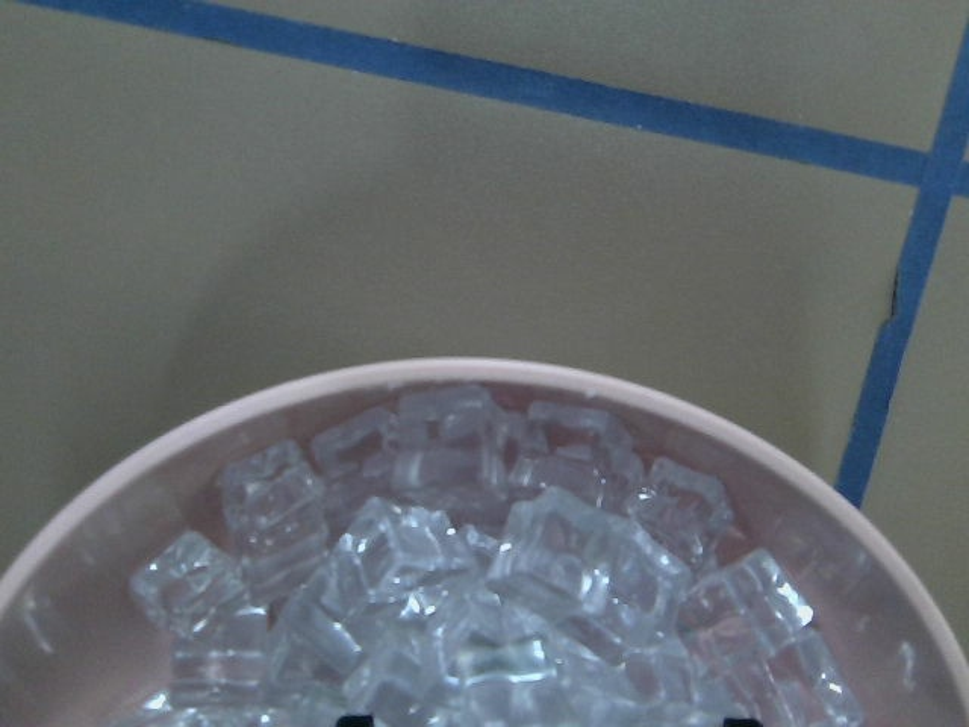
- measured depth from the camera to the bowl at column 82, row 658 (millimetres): 156
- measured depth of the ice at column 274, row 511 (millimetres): 169
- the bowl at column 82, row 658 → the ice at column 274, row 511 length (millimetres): 51
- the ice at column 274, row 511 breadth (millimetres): 23
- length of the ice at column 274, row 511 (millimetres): 34
